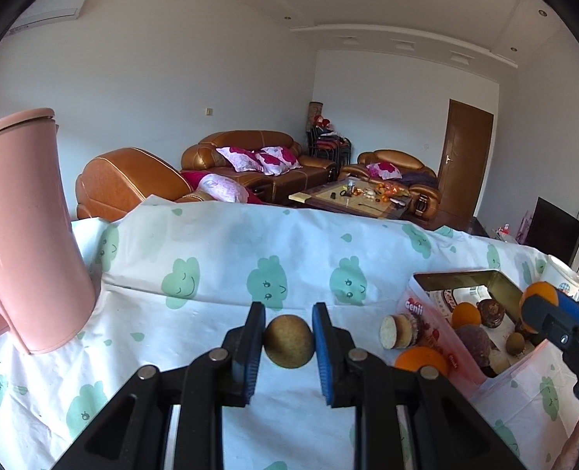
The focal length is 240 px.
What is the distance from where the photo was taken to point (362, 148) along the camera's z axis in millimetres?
4081

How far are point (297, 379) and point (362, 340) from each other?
0.076 m

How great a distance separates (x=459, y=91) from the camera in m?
2.816

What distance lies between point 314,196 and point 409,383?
174.8cm

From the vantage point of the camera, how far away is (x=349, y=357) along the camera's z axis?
7.5 cm

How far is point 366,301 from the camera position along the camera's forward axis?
0.829 ft

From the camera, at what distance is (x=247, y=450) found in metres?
0.102

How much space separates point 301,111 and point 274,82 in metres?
0.960

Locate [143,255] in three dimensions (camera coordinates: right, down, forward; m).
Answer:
(-0.170, 0.022, 0.240)

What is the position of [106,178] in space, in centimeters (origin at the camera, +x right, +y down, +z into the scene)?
(-93.6, -31.0, 93.0)

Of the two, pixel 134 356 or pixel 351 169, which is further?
pixel 351 169

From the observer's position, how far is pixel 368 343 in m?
0.198

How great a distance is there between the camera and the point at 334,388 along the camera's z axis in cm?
6.5

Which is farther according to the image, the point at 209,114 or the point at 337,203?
the point at 209,114

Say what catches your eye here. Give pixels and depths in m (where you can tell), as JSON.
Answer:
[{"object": "tall pink jug", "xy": [26, 233]}, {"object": "small round brown fruit", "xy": [289, 341], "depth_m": 0.101}]

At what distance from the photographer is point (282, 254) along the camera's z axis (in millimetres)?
271

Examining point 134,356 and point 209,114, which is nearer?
point 134,356

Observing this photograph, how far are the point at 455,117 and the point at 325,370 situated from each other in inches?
184.61
